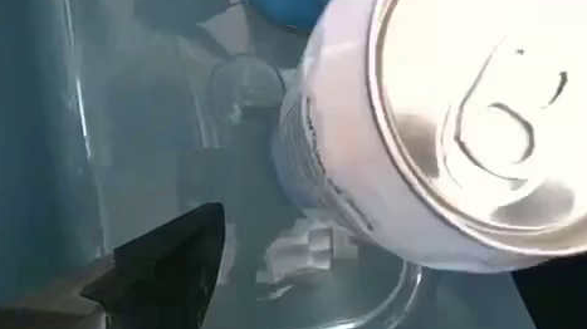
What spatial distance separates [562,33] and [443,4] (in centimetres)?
2.0

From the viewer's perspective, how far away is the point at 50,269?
6.55 inches

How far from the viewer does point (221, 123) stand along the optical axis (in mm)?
179

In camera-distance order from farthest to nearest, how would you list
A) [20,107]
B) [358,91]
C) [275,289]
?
[275,289] > [20,107] > [358,91]

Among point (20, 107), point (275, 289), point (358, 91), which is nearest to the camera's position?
point (358, 91)

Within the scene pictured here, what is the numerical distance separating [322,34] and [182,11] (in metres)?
0.127

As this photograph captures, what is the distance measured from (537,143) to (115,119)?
16.2 cm

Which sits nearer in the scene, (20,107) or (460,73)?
(460,73)

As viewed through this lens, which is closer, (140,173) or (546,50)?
(546,50)

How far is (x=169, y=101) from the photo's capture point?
0.580 feet

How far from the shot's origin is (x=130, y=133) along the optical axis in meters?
0.177

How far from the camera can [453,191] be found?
60 mm

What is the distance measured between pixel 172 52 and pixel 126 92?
2.6 cm

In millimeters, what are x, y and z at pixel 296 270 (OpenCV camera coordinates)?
(1, 47, 185)

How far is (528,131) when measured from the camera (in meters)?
0.061

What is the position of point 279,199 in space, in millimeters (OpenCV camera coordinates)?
(-6, 15, 182)

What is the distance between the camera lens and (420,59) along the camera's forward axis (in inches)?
2.31

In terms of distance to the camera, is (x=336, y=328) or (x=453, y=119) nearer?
(x=453, y=119)

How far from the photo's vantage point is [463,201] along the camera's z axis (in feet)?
0.194

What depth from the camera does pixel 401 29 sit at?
0.192 ft

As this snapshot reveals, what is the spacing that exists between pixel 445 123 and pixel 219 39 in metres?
0.138

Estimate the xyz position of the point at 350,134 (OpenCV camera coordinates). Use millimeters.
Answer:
(9, -4, 61)

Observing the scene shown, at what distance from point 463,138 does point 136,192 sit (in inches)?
5.95
